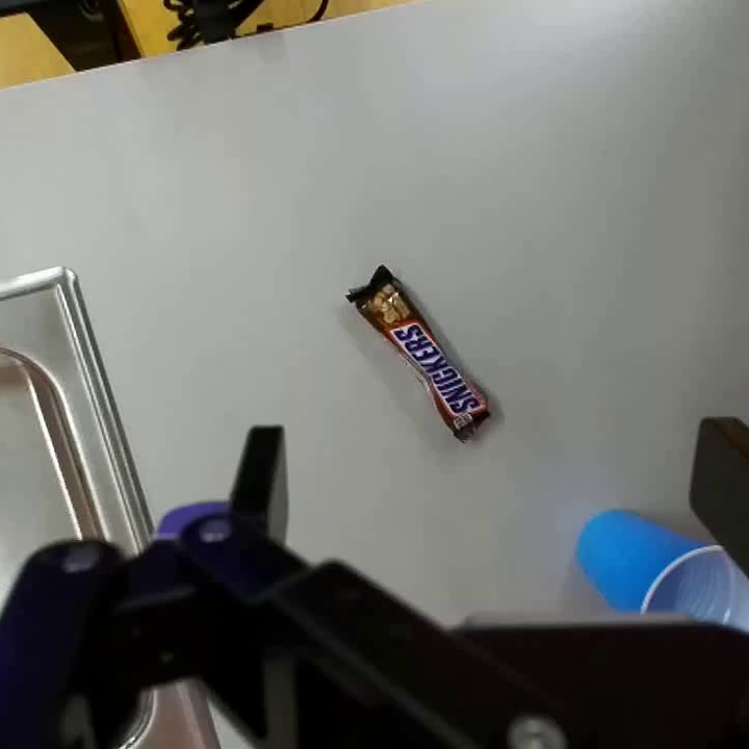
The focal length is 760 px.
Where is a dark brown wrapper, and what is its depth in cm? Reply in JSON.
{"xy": [384, 303], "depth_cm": 49.1}
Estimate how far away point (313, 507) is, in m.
0.527
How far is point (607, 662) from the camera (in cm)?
8.7
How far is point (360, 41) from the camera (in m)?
0.488
